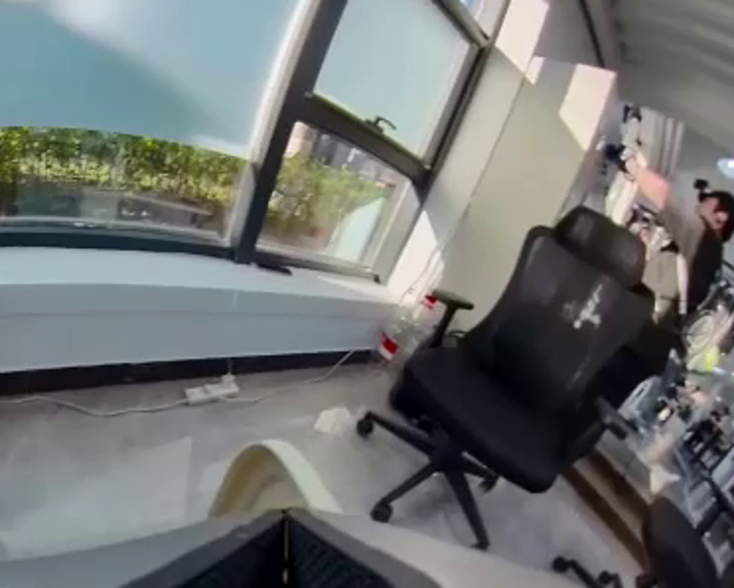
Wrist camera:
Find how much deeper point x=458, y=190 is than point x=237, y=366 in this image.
0.521 m
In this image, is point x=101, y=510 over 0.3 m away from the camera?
yes
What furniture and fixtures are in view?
Office chairs, windows, blinds, a tall cabinet
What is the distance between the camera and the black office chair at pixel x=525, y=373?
0.996 m
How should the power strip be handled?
Keep it dry and unplug it before moving
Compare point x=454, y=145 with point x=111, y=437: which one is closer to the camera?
point x=111, y=437
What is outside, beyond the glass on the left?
Green hedge
